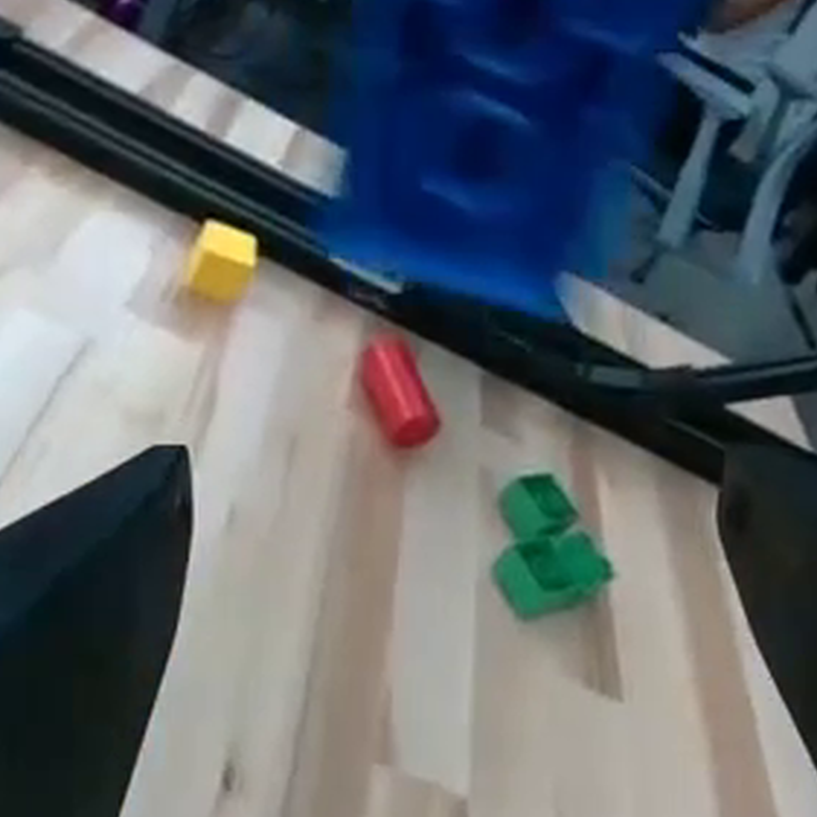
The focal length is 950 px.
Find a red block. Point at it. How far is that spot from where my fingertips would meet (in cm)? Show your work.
Where the fingertips would meet: pixel (447, 491), depth ≈ 11.0 cm
Red block: pixel (388, 364), depth ≈ 53.3 cm
Ahead = object depth - fingertip depth = 53.3 - 11.0 = 42.3 cm
Right of the fingertips ≈ 0.6 cm
Down from the fingertips ≈ 0.2 cm
Total distance = √(ahead² + right² + down²) = √(42.3² + 0.6² + 0.2²) = 42.3 cm
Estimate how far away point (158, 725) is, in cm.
34.4
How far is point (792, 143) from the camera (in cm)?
200.7
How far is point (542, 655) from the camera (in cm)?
46.4
